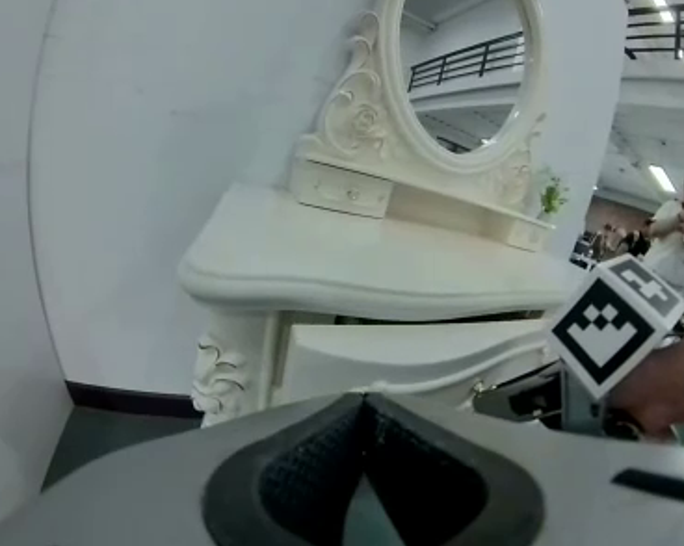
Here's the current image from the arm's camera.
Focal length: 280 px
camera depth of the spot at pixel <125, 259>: 57 cm
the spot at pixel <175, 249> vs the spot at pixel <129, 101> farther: the spot at pixel <175, 249>
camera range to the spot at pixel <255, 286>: 20 cm
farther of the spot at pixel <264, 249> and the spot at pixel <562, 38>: the spot at pixel <562, 38>
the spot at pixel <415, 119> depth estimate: 57 cm
